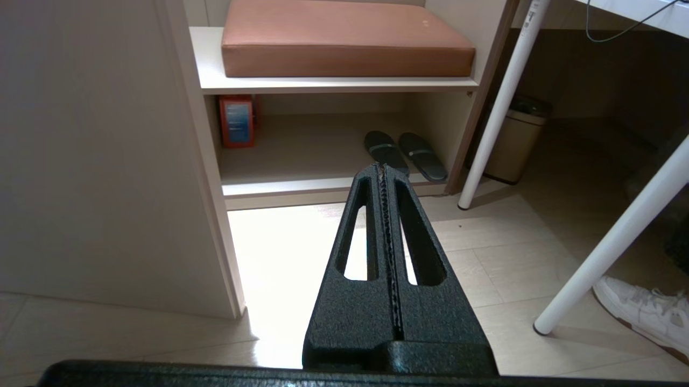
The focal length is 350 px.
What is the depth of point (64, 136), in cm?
53.0
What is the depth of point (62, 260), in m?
0.735
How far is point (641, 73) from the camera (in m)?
1.707
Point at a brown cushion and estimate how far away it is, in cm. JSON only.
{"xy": [290, 38], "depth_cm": 90.1}
